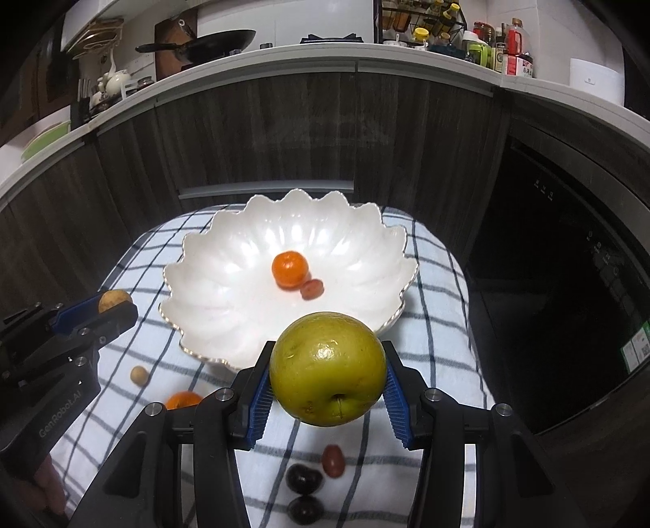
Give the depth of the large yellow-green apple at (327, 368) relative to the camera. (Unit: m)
0.079 metres

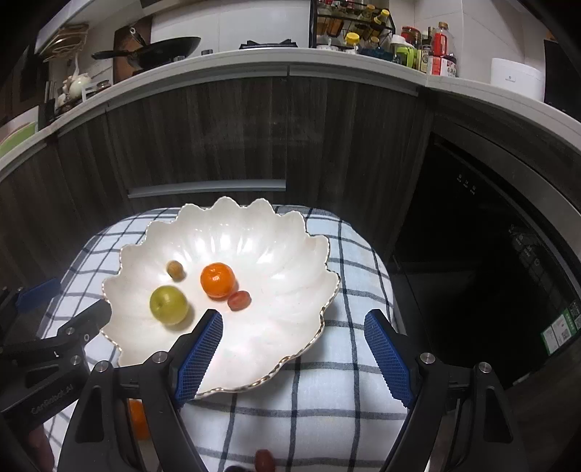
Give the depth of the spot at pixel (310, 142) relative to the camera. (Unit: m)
0.564 metres

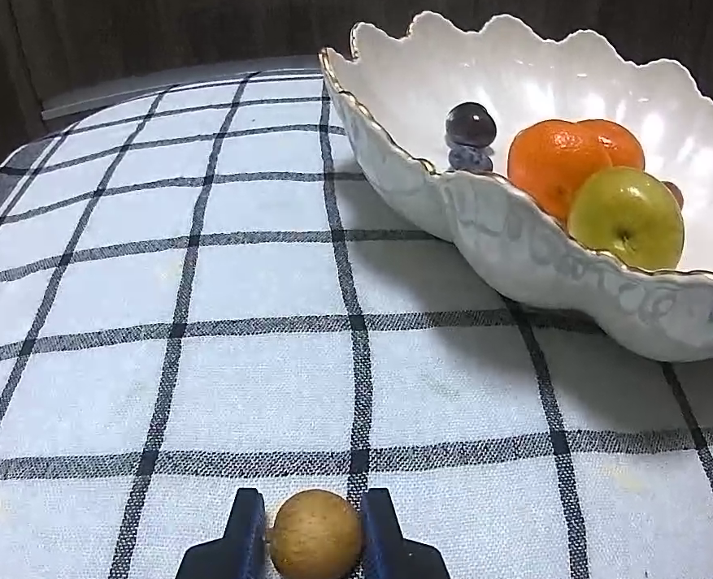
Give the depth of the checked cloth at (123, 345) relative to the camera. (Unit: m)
0.160 metres

